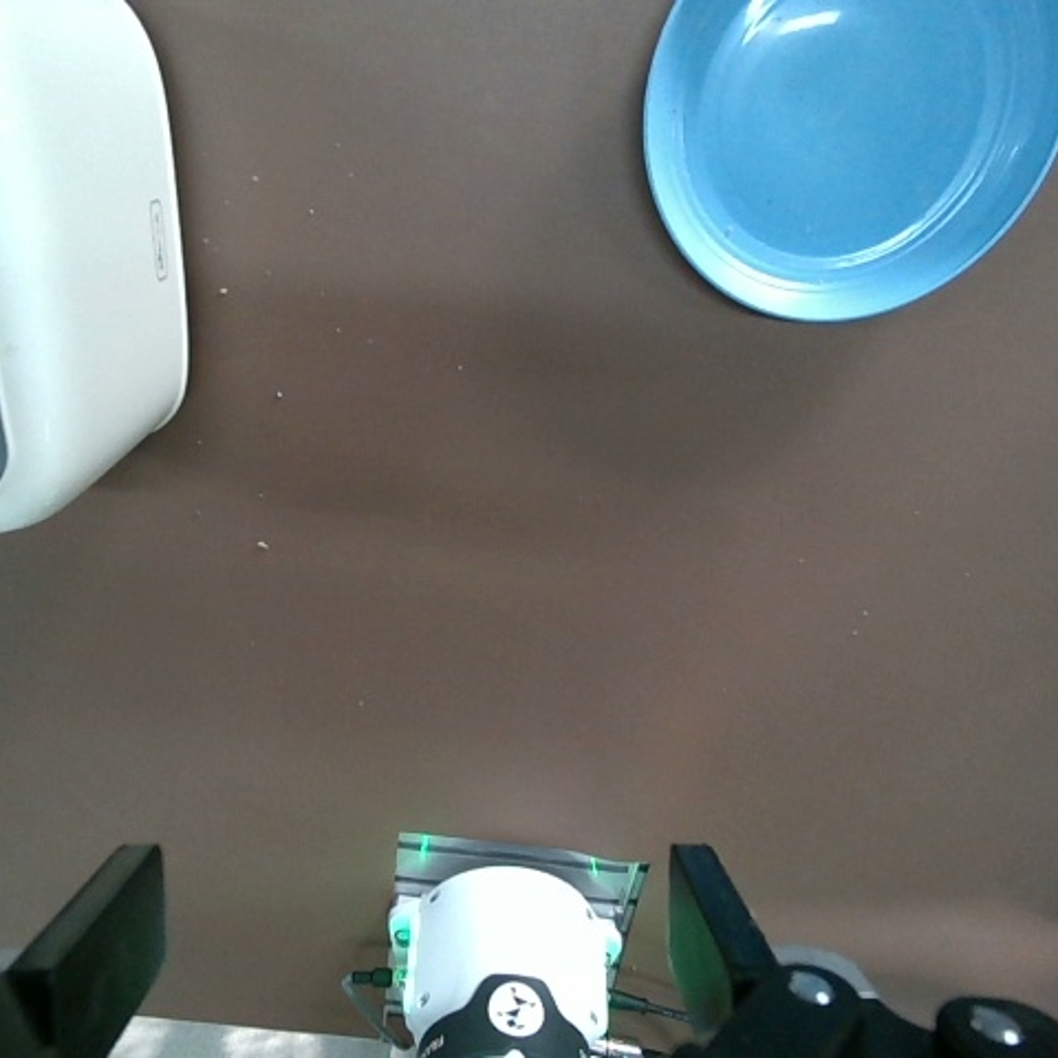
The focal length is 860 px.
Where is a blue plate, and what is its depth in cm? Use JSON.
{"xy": [847, 148], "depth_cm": 42.3}
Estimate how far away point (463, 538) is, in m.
0.54
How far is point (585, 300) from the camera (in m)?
0.47
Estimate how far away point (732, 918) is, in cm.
12.1
